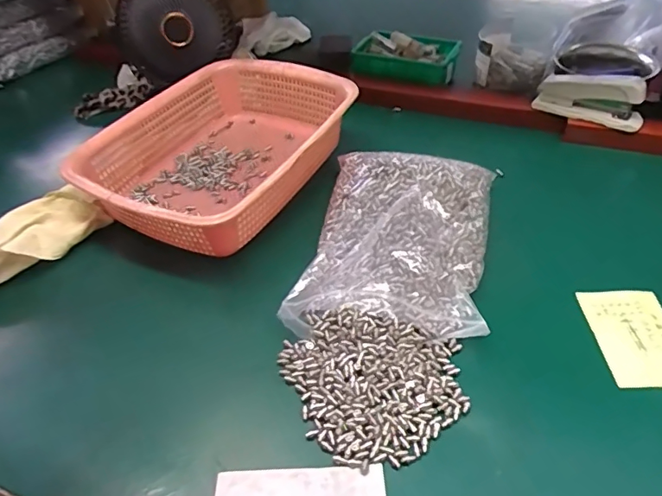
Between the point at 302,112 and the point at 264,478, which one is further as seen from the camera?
the point at 302,112

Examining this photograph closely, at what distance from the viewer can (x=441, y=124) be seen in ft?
2.323

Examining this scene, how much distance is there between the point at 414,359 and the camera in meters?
0.400

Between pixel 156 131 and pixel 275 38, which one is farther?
pixel 275 38

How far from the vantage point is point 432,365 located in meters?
0.396

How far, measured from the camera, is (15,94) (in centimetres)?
86.2

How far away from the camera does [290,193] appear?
54.3 centimetres

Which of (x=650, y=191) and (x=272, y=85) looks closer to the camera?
(x=650, y=191)

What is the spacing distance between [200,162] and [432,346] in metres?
0.384

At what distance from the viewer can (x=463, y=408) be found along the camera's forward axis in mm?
372

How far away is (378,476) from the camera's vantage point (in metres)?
0.340

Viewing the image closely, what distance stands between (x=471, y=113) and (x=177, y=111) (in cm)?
39.2

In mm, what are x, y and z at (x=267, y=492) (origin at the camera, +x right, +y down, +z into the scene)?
(-42, 161, 333)

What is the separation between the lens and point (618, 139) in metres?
0.621

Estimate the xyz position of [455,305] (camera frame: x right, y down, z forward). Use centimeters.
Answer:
(10.7, 4.9, 43.7)

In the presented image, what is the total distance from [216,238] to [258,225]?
0.058 meters

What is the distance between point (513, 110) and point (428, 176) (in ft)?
0.851

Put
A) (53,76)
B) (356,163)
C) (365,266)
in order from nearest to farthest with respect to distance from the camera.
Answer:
(365,266)
(356,163)
(53,76)

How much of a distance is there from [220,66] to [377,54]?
0.813 ft

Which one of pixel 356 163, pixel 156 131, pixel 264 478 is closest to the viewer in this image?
pixel 264 478

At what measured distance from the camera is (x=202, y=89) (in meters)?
0.668

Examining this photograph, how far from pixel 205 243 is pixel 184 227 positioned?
0.089 feet

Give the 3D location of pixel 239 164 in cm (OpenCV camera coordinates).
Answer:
(-11.4, -10.4, 63.5)
